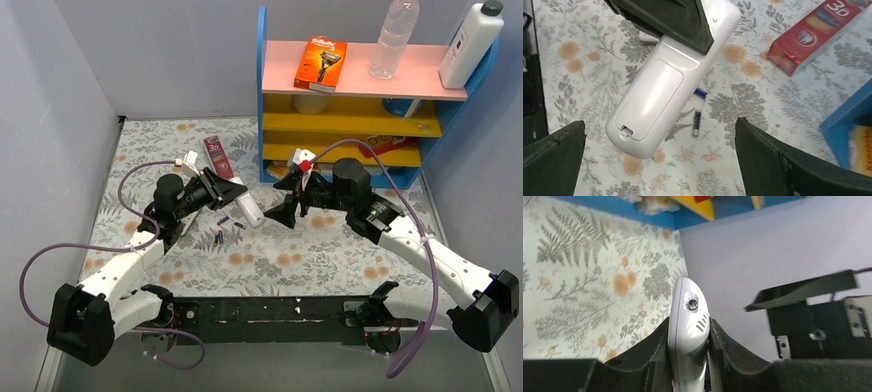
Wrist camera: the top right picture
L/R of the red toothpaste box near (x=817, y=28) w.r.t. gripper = Right.
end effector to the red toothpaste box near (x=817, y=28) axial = 285 mm.
